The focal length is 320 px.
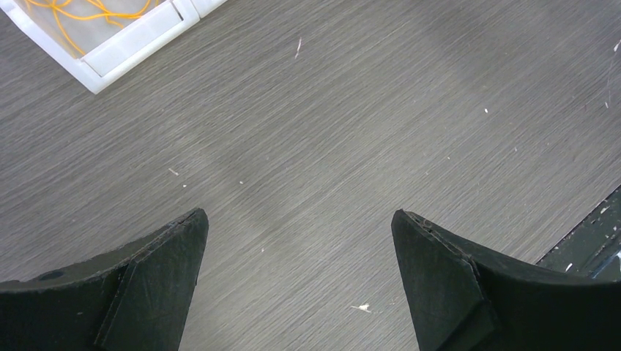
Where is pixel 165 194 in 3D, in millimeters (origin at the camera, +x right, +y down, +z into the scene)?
(-144, 19, 313)

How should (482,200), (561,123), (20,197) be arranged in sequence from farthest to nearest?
(561,123) > (482,200) > (20,197)

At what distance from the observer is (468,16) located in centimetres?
39.2

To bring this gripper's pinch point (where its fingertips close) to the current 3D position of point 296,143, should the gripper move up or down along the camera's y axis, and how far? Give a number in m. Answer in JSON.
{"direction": "up", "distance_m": 0.053}

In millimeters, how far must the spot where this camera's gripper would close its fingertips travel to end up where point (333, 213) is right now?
197

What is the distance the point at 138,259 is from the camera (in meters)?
0.086

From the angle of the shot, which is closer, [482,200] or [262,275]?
[262,275]

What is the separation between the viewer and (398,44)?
371mm

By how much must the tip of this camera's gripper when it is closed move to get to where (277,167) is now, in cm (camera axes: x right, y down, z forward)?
(-3.2, -2.7, 18.6)

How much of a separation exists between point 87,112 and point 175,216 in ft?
0.430

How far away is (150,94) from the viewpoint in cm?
31.6

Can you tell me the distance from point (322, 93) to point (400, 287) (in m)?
0.233

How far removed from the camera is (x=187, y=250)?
122 mm

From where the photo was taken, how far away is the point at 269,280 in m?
0.326

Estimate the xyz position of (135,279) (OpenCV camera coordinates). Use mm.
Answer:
(-46, 28, 84)

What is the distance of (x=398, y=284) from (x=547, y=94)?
31.3 cm

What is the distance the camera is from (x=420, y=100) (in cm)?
37.2

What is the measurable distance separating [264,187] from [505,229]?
11.61 inches

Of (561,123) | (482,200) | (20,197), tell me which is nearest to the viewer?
(20,197)

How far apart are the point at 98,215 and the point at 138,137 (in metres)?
0.084

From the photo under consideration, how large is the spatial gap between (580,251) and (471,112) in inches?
9.01

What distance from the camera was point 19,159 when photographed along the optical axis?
290 millimetres

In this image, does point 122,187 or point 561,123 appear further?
point 561,123

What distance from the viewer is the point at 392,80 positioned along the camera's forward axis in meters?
0.367

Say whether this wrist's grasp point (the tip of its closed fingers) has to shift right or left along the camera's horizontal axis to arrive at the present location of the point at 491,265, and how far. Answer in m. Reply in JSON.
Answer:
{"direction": "right", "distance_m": 0.048}

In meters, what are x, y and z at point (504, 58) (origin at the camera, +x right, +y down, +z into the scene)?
(0.246, -0.150, 0.398)

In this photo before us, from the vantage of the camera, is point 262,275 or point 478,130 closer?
point 262,275
